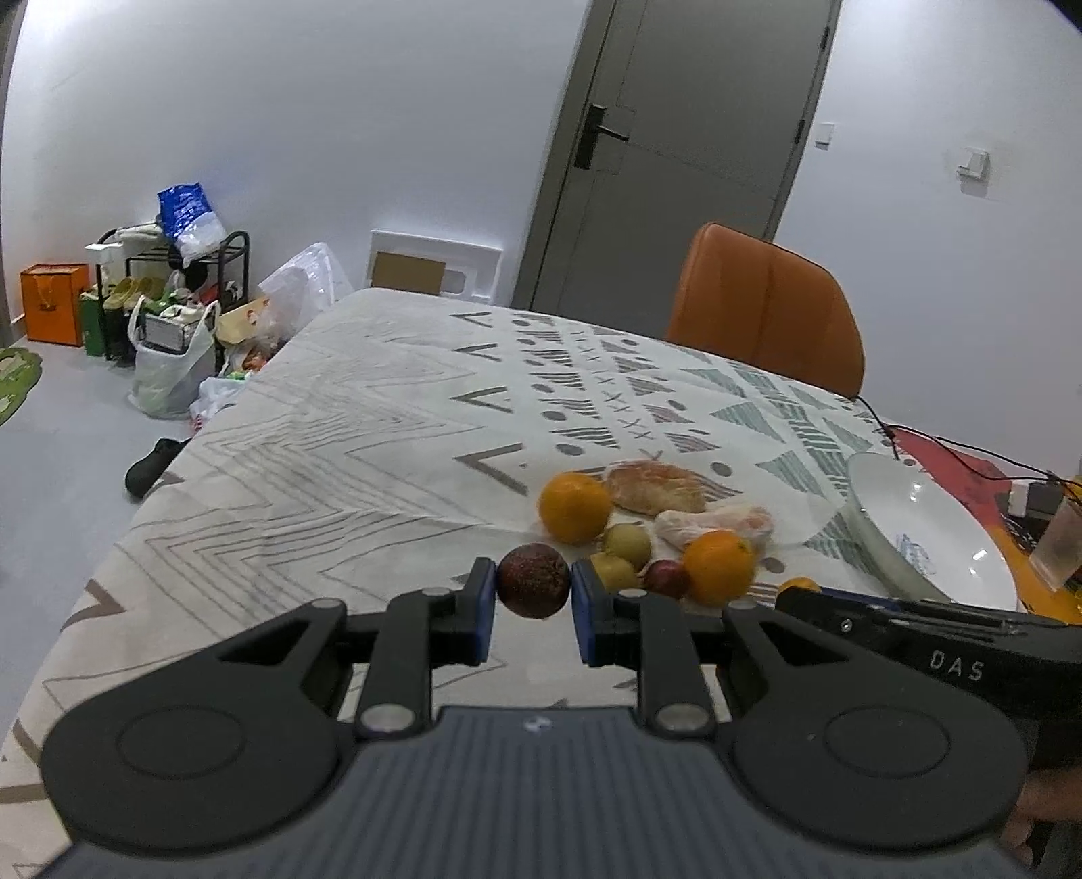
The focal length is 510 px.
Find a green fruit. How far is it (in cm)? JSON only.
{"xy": [629, 541], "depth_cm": 24.7}
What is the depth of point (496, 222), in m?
1.563
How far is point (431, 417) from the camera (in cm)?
32.7
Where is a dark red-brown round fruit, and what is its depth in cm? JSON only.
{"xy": [667, 578], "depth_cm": 23.4}
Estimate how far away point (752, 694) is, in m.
0.070
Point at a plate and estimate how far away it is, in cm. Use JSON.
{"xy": [922, 538], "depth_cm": 35.2}
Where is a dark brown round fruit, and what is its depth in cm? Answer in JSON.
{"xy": [531, 575], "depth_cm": 13.3}
